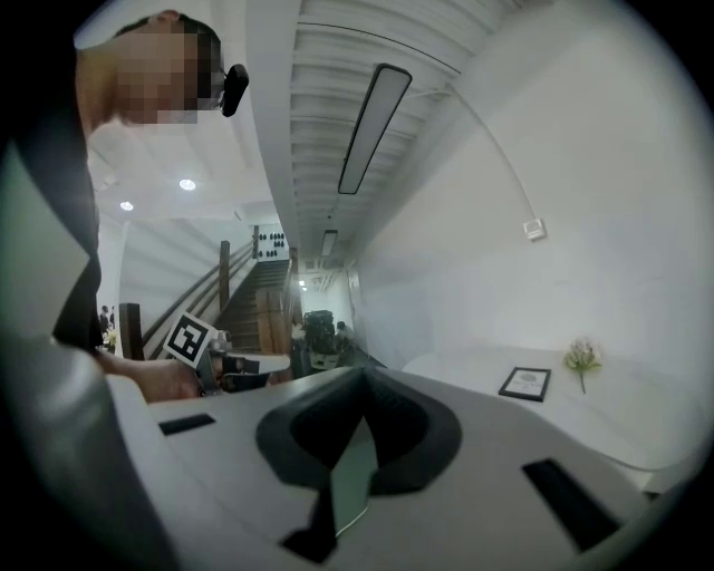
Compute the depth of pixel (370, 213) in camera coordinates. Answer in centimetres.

Approximately 258.9 cm.

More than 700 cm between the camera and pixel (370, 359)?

no

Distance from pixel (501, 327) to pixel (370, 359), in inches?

Straight line: 111.9 in.

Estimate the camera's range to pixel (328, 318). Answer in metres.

Pixel (328, 318) sits about 3.738 m away.

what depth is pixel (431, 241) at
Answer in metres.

Somewhere near 1.361 m.

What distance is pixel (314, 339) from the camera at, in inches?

It's 136.2 in away.

